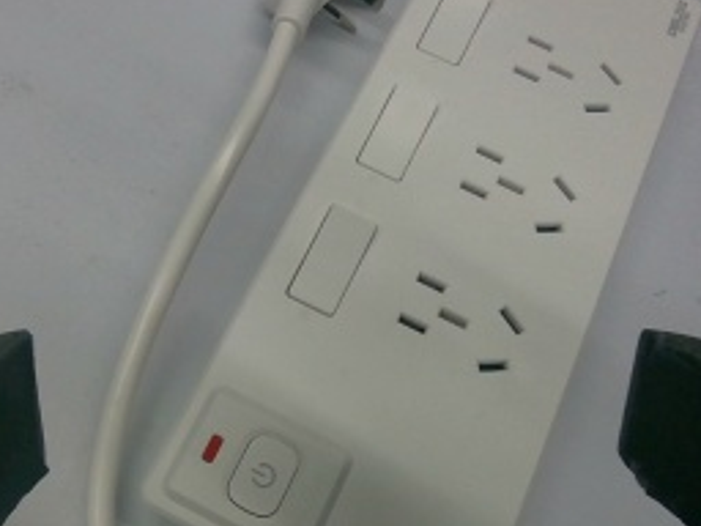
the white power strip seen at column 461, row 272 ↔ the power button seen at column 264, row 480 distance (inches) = 3
